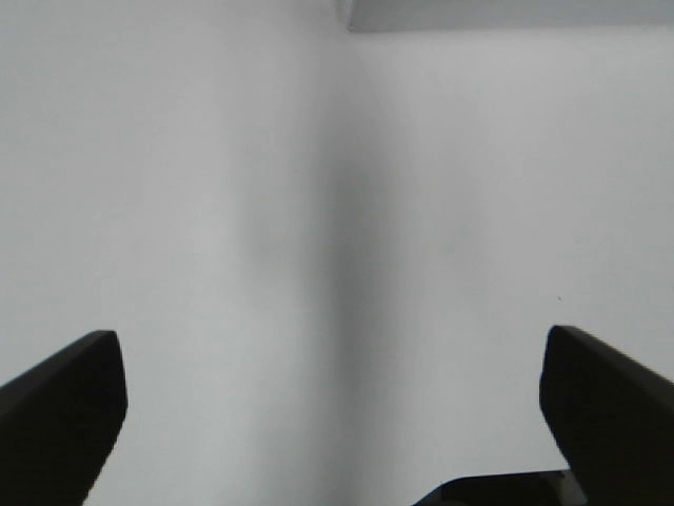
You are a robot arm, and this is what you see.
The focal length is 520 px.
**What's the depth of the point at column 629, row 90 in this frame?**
0.388 meters

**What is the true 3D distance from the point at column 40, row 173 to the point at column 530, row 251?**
0.351 meters

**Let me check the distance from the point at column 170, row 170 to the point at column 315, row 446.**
0.222 meters

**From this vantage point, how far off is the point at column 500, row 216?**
0.385 meters

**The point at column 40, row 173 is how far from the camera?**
0.357 meters

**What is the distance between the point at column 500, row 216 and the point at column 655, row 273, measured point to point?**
0.127 meters

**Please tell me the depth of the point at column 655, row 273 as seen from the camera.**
0.396 meters

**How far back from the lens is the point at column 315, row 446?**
0.376 meters

